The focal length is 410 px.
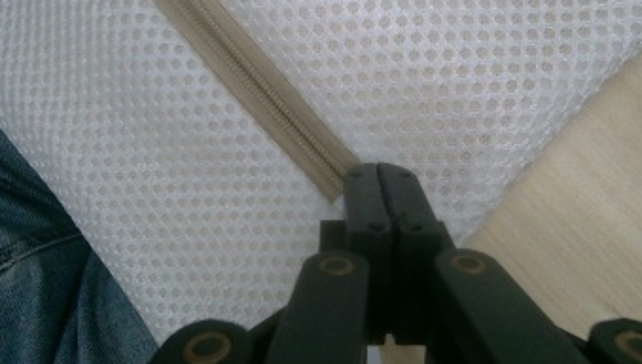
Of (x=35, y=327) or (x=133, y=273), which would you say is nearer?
(x=133, y=273)

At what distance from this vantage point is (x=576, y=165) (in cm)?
10.1

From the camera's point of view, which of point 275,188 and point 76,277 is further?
point 76,277

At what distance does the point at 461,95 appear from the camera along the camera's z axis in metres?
0.090

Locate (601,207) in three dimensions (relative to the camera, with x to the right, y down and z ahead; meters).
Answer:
(0.071, 0.006, 0.101)

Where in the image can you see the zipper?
[250, 76]

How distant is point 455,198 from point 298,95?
0.043m

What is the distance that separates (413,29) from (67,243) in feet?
0.680

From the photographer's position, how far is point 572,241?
10.2 cm

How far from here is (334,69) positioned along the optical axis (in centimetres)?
9.6

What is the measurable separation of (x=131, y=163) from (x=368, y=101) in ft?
0.200

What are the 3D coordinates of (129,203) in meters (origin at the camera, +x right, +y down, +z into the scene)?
(-0.048, 0.005, 0.105)

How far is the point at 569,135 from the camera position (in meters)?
0.099

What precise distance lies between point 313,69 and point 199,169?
1.44 inches

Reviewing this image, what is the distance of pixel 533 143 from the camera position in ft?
0.324

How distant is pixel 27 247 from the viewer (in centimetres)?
20.2

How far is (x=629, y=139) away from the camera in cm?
9.8
